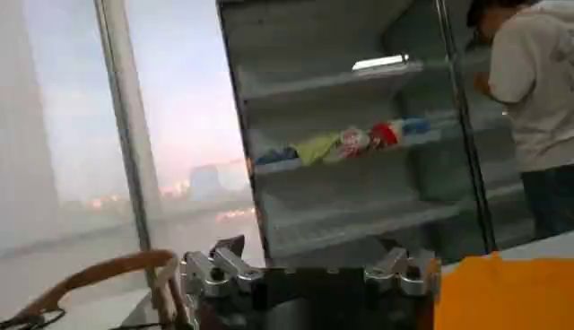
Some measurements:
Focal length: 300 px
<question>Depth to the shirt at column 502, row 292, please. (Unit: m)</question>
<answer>0.47 m</answer>
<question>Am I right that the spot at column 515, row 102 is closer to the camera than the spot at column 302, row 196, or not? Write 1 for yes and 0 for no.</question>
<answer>1</answer>
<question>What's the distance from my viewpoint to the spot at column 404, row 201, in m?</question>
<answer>1.70 m</answer>
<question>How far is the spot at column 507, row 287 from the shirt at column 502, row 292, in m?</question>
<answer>0.02 m</answer>
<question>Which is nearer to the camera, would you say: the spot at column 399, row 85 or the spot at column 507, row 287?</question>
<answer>the spot at column 507, row 287</answer>
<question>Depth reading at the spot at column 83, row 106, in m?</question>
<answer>1.73 m</answer>
